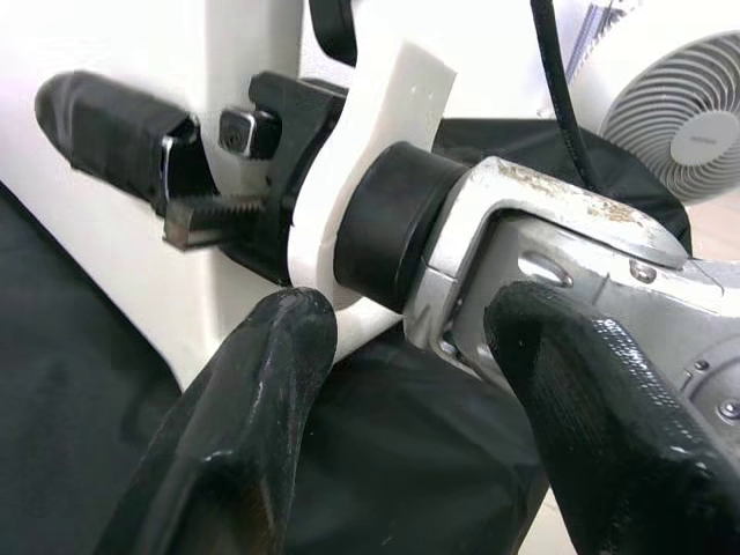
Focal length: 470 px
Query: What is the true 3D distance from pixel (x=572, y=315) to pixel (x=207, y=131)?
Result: approximately 4.5 inches
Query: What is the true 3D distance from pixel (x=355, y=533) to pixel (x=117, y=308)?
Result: approximately 6.5 inches
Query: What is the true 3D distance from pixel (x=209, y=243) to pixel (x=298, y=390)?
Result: approximately 2.4 inches
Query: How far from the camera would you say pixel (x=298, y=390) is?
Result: approximately 3.1 inches
